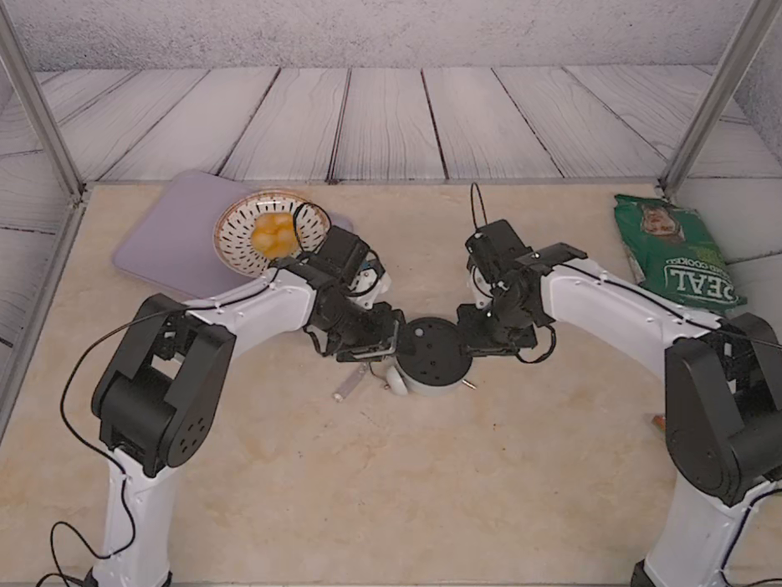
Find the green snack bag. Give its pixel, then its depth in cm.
(677, 256), 106.0 cm
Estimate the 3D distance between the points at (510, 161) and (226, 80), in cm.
56.2
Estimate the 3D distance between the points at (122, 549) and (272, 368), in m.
0.405
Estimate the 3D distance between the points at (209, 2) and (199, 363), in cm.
66.0
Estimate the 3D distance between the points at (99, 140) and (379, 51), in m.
0.552
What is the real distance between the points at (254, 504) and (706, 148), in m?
0.998
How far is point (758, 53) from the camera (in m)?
1.019
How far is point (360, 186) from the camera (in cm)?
125.2
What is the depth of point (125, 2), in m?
0.990
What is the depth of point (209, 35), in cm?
103.3
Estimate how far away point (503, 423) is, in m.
0.917
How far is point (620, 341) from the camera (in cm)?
59.0
